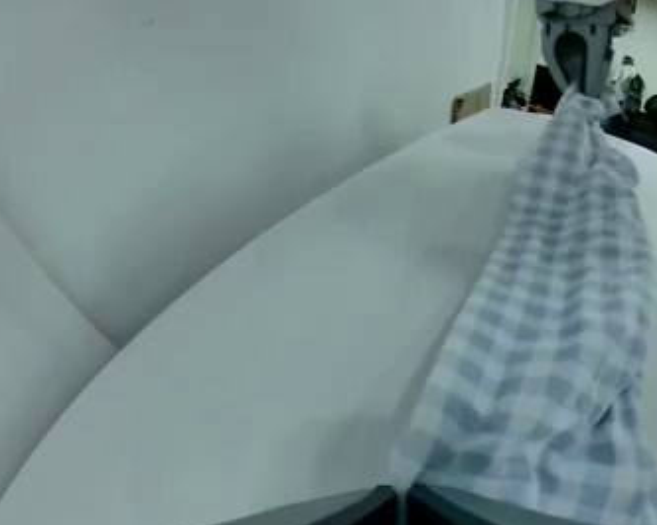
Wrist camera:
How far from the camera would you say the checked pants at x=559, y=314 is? 16.3cm.
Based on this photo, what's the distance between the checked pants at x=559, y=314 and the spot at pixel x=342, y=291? 15.9cm.
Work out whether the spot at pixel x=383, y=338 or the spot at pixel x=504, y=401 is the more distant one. The spot at pixel x=383, y=338.
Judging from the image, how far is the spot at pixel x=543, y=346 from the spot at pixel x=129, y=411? 28.0cm.
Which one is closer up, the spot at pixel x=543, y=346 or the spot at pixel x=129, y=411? The spot at pixel x=543, y=346.
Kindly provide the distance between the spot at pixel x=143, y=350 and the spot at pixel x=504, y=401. 26.0cm.
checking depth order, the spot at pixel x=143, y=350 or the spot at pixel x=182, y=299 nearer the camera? The spot at pixel x=143, y=350.
